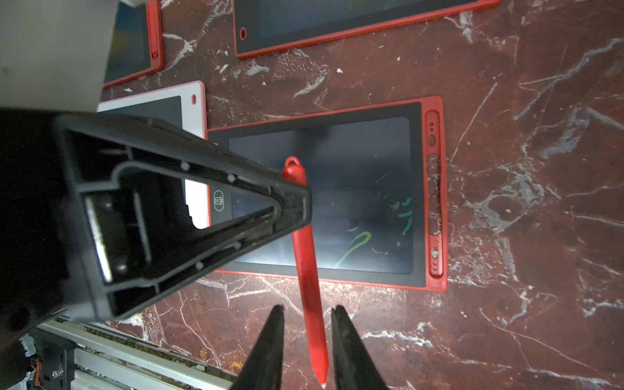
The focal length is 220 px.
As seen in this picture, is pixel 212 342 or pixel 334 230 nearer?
pixel 334 230

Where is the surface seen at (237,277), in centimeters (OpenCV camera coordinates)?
(-7.4, 8.5, 23.5)

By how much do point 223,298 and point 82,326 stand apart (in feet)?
0.898

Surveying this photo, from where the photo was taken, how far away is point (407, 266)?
0.593 ft

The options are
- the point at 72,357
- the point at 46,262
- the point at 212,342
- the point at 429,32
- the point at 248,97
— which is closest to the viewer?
the point at 46,262

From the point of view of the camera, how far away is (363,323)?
197 mm

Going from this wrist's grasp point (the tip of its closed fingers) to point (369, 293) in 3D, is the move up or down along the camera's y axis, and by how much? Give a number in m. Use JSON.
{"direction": "down", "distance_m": 0.033}

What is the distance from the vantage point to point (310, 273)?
102 mm

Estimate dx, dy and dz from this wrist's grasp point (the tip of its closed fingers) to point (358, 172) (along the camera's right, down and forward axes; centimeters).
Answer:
(4.4, -6.6, 9.6)

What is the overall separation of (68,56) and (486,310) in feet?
0.907

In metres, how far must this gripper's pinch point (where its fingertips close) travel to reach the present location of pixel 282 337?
0.013

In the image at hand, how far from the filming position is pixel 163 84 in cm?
25.7

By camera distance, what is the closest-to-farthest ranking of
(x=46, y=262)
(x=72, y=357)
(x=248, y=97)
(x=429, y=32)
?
(x=46, y=262)
(x=429, y=32)
(x=248, y=97)
(x=72, y=357)

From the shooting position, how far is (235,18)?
8.70 inches

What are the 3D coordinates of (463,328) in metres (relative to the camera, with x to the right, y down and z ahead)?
(0.125, 0.101, 0.174)

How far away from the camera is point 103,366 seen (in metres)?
0.302

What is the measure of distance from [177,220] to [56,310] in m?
0.044

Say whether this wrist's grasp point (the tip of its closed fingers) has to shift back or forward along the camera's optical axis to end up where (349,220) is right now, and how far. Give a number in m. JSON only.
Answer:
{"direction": "forward", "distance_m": 0.099}

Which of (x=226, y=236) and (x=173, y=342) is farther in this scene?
(x=173, y=342)

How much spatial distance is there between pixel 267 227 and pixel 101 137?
58 millimetres

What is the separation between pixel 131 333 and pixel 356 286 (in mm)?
304

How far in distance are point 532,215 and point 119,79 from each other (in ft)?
1.439

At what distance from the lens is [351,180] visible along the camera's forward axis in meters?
0.193

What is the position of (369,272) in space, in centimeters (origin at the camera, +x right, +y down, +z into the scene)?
(5.5, 6.5, 19.0)

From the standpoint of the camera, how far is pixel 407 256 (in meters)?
0.181

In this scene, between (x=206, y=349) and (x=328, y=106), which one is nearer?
(x=328, y=106)

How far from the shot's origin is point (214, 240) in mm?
91
